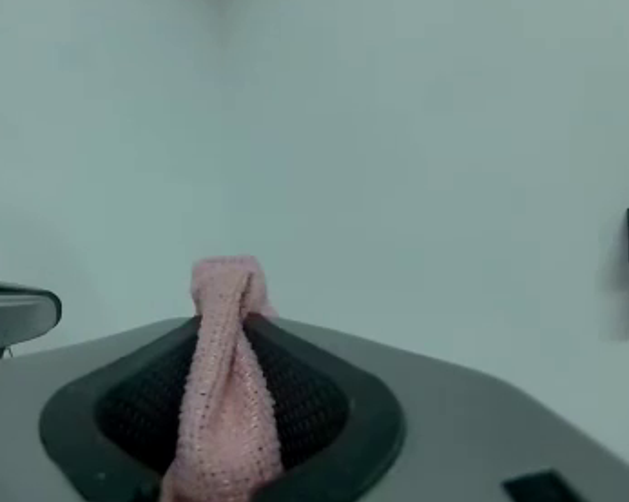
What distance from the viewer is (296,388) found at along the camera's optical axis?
0.281ft

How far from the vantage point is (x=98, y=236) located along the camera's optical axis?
541 millimetres

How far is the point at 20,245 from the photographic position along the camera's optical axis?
1.239 feet

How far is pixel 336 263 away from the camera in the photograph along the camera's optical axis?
30.63 inches

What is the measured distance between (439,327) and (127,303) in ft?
2.498

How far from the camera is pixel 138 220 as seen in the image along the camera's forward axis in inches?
25.02

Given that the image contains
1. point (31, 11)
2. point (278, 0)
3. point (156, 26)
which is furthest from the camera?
point (278, 0)

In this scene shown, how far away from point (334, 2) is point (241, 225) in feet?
2.617

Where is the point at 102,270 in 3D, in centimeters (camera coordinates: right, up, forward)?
(-51.0, -7.6, 55.6)

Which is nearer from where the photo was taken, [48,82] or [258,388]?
[258,388]

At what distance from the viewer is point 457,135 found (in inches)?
22.89

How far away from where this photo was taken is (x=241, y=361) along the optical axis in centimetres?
10.1

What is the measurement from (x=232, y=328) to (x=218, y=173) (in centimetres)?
89.1

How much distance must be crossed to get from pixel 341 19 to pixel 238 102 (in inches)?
18.29

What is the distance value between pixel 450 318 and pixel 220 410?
0.655 metres

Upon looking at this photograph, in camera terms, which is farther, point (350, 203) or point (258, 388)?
point (350, 203)

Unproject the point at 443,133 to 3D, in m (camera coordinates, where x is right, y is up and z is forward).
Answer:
(0.303, 0.246, 0.596)

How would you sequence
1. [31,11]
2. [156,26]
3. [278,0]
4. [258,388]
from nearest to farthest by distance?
[258,388], [31,11], [156,26], [278,0]

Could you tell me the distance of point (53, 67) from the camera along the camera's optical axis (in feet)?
1.202

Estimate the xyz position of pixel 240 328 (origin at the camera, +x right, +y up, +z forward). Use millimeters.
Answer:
(-27, -31, 105)

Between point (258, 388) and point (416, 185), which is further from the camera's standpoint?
point (416, 185)

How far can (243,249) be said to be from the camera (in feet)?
3.110

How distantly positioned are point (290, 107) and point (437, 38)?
0.453 meters
